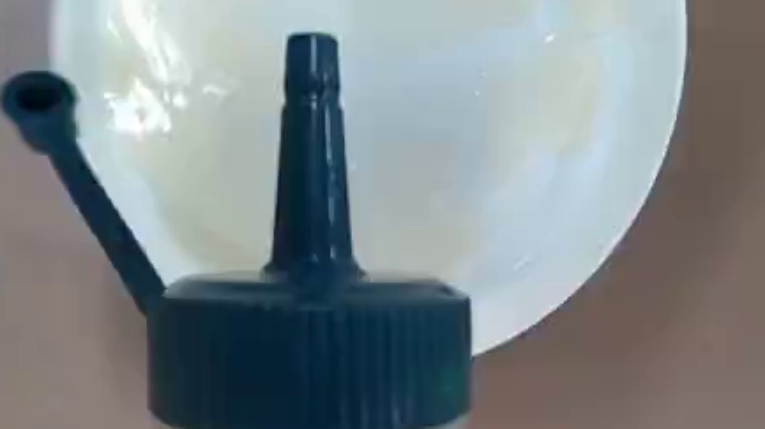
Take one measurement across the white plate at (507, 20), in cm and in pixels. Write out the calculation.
Physical size ≈ 18.0 cm
Opposite edges: (80, 120), (674, 120)
Size in the image = 674 - 80 = 594 px
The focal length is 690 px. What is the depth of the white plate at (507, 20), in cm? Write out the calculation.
Depth = focal length × physical size / size in the image = 690 × 18.0 / 594 = 20.9 cm
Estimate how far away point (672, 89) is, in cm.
21.0
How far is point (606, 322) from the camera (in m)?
0.272
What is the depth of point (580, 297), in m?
0.265
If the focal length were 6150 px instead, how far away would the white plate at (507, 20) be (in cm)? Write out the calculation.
Depth = focal length × physical size / size in the image = 6150 × 18.0 / 594 = 186.4 cm
